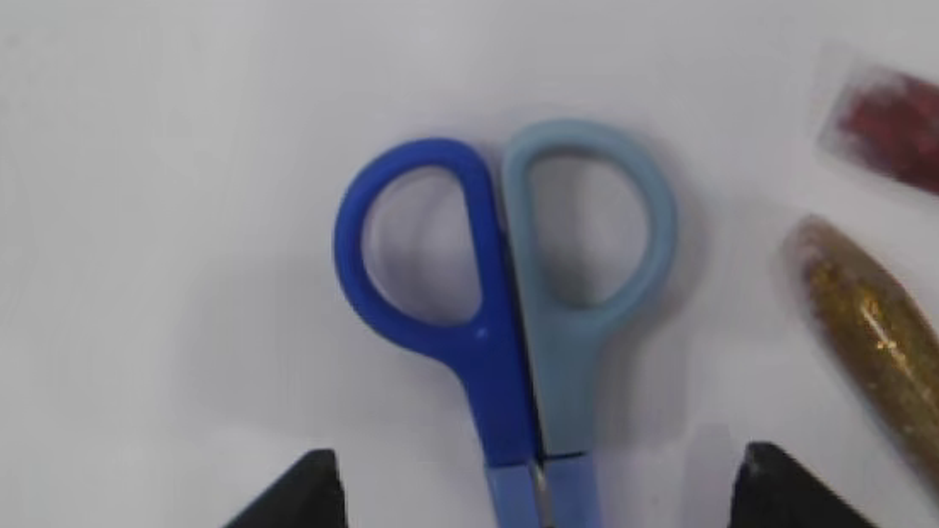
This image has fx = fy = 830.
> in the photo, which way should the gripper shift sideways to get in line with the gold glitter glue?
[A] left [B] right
[B] right
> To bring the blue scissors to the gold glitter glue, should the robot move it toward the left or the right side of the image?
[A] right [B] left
[A] right
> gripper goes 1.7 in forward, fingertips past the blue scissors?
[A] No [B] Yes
[B] Yes
